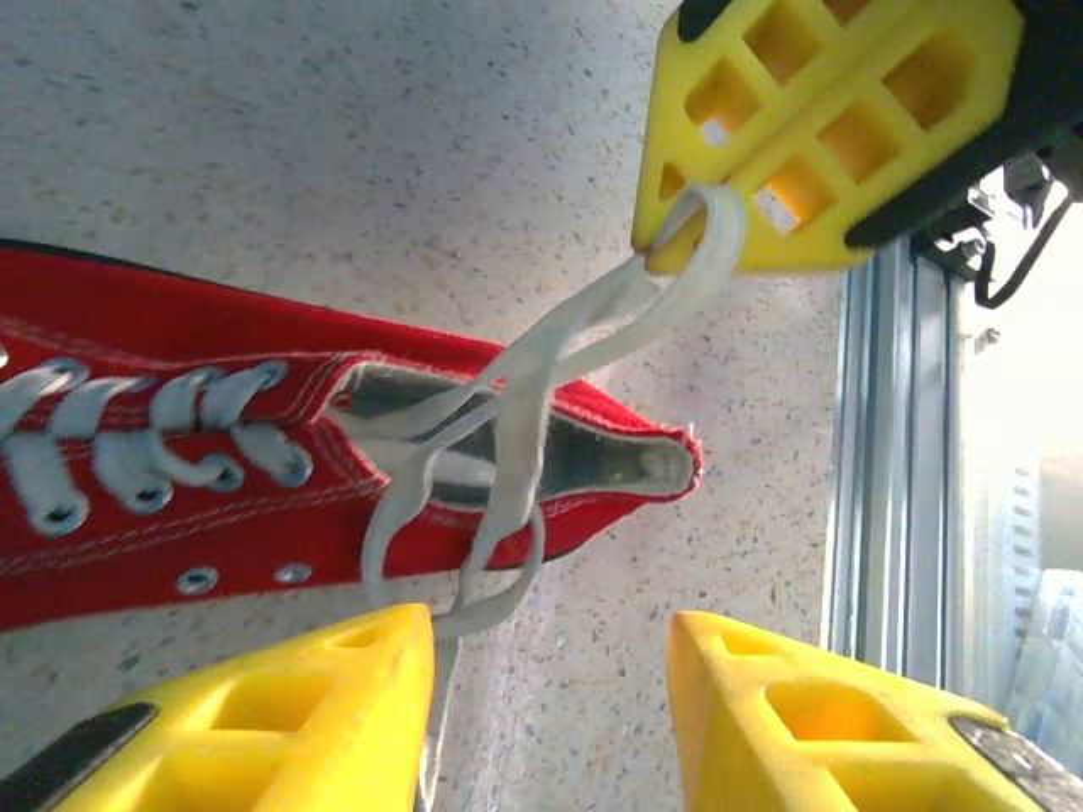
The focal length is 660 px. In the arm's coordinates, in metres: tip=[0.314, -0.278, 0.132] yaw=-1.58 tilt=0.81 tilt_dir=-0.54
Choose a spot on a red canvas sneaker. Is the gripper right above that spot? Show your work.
Red canvas sneaker: pixel (190, 455)
Where the gripper would land: (368, 588)
Offset right in the picture ~ -0.049 m
Offset up in the picture ~ 0.031 m
Picture right, in the arm's axes = (cos(yaw), sin(yaw)) = (cos(-1.58), sin(-1.58)) = (-0.009, -1.000)
Picture up, in the arm's axes = (-sin(yaw), cos(yaw)) = (1.000, -0.009)
Move = offset right * picture right + offset up * picture up = -0.049 * (-0.009, -1.000) + 0.031 * (1.000, -0.009) = (0.031, 0.049) m
Goal = tip + move = (0.314, -0.278) + (0.031, 0.049) = (0.345, -0.229) m
Length of the move = sqrt(0.031**2 + 0.049**2) = 0.058 m
Lined up (within 0.02 m)? 0.058 >= 0.02, so no
